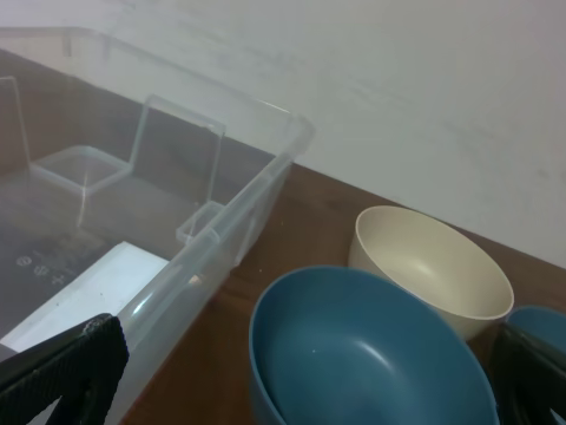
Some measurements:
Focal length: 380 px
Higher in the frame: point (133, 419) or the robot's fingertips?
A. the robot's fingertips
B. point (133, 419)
A.
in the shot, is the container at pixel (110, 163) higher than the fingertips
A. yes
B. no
A.
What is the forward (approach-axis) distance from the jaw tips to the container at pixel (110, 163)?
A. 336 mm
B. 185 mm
A.
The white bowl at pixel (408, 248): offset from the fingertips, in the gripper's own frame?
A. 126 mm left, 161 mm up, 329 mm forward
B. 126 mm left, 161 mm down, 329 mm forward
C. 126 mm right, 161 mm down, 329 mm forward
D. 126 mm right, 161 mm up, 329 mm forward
C.
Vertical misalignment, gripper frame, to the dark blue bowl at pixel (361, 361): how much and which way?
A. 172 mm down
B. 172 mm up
A.
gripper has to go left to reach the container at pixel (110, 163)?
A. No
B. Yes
B.
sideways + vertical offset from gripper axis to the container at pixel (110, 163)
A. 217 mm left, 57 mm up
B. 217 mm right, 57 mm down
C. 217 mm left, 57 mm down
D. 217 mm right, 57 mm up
C.
